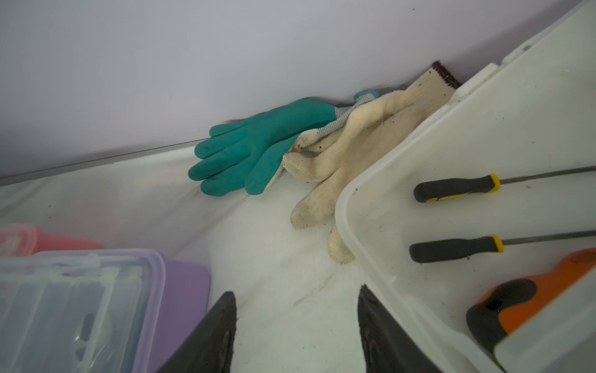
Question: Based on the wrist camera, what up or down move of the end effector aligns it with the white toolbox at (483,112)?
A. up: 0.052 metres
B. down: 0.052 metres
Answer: A

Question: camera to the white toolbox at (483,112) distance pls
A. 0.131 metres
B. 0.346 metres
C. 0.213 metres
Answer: C

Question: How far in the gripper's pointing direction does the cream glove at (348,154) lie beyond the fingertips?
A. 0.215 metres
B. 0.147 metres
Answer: B

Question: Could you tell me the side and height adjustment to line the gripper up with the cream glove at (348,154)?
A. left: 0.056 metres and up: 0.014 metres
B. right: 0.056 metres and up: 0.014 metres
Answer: B

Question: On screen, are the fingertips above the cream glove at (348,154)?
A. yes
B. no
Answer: B

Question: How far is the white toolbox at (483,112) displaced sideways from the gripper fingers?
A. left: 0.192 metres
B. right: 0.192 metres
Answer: B

